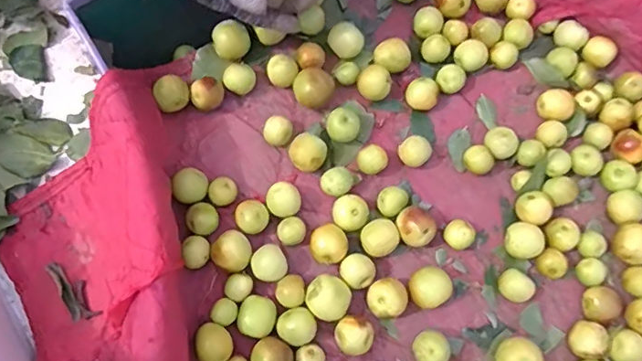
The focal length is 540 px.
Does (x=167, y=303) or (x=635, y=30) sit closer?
(x=167, y=303)

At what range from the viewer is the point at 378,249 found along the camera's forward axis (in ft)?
1.635

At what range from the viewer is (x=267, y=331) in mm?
472

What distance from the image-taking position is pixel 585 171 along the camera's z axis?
1.743 feet

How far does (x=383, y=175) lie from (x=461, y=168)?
8.2cm

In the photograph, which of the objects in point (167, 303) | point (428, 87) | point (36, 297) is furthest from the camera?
point (428, 87)

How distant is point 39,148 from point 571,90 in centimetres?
54.3

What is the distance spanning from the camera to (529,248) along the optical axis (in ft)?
1.663

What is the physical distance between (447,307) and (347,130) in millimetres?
193

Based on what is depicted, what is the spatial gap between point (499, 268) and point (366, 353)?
0.512 ft

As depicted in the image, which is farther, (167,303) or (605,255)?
(605,255)

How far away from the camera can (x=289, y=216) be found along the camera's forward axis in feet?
1.649

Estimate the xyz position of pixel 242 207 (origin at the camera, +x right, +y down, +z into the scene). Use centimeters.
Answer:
(-7.3, 2.6, 50.1)

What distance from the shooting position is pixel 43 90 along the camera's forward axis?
0.557 metres

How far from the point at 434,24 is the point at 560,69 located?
0.139 meters

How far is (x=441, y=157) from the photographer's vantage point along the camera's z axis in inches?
21.68

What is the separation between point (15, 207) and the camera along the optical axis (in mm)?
511

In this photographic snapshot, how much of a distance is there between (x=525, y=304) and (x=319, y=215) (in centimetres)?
21.2

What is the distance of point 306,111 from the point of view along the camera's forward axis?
556 mm

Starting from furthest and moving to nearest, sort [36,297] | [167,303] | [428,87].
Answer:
1. [428,87]
2. [36,297]
3. [167,303]

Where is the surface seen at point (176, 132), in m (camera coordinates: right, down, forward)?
(-0.145, -0.048, 0.538)

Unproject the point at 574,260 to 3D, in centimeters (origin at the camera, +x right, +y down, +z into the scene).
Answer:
(24.7, 7.8, 52.1)

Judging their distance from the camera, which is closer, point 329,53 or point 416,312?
point 416,312
